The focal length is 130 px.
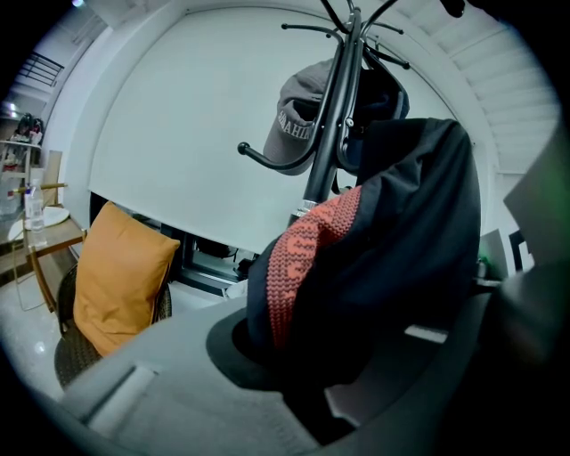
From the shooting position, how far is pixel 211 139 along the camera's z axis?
0.466 metres

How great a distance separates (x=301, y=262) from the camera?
0.065m

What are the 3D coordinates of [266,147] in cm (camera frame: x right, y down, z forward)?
(-4.1, -17.9, 28.0)

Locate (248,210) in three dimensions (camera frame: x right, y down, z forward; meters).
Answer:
(-0.146, -0.061, 0.532)

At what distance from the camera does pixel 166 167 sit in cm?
46.0

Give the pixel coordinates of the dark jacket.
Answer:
(391, 249)

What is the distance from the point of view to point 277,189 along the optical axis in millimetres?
531

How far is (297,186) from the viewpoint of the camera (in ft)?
1.764

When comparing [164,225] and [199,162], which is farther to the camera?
[164,225]

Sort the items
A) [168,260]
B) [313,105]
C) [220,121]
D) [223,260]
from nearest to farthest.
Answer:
[313,105]
[168,260]
[220,121]
[223,260]

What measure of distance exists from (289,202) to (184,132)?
0.576 meters

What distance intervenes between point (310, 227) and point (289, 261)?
0.021m

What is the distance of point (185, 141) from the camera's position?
0.452 meters

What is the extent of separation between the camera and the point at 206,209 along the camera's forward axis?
0.510 meters

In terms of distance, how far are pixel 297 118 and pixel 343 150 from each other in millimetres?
103

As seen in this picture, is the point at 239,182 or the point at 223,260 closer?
the point at 239,182

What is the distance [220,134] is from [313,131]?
503 millimetres

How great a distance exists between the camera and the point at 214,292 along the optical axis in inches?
26.11
